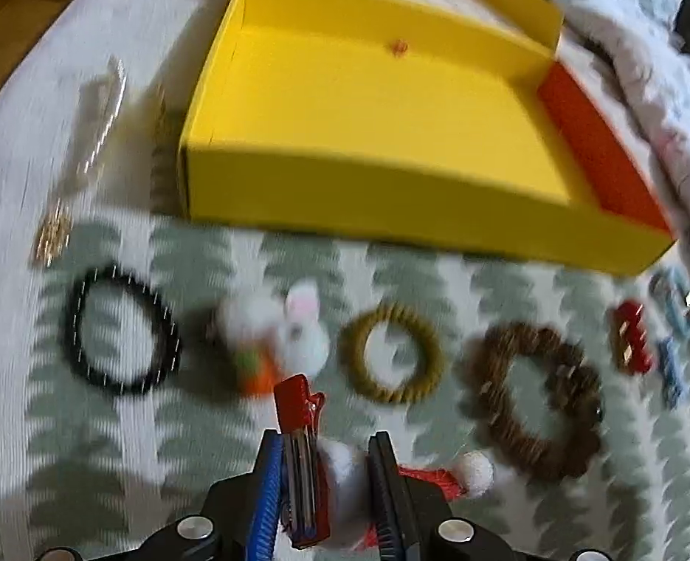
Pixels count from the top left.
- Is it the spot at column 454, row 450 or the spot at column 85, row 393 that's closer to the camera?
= spot at column 85, row 393
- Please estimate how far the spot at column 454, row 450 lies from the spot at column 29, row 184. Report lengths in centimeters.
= 30.2
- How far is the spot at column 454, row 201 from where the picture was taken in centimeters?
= 24.4
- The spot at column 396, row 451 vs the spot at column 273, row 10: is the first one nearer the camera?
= yes
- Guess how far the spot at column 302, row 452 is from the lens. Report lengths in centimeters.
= 11.1
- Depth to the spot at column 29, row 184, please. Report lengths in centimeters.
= 23.5
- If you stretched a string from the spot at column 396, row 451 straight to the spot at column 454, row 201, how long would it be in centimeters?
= 13.7
